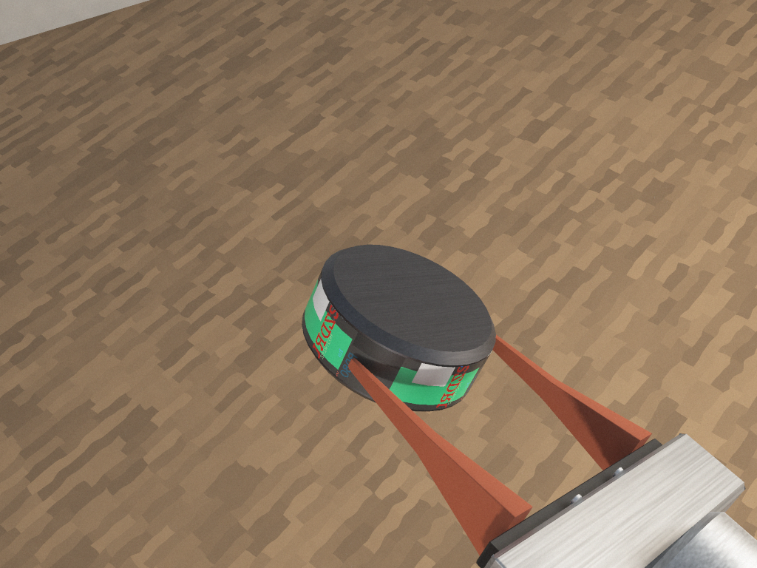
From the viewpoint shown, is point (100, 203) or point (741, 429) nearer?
point (741, 429)

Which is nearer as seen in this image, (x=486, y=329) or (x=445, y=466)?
(x=445, y=466)

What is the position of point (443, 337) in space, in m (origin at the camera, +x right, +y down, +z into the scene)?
(0.028, 0.023, 0.373)

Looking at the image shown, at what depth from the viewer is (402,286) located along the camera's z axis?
395 millimetres

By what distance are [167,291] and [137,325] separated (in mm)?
114

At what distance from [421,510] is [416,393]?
1.354m

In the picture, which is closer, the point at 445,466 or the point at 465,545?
the point at 445,466

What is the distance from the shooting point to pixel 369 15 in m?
2.798

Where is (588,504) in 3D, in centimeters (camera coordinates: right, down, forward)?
(7.8, 8.2, 32.7)

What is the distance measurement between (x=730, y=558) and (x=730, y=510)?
143.5 centimetres

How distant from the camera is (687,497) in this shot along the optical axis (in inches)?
13.96

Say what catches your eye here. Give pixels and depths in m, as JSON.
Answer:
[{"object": "can", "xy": [398, 325], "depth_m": 0.367}]

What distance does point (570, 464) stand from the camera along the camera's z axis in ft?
5.562

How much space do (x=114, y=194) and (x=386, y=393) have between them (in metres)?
2.162

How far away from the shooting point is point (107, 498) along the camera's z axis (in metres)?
1.759

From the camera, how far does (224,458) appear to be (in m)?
1.790

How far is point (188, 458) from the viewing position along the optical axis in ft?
5.900

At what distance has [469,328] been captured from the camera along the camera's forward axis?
1.271 feet
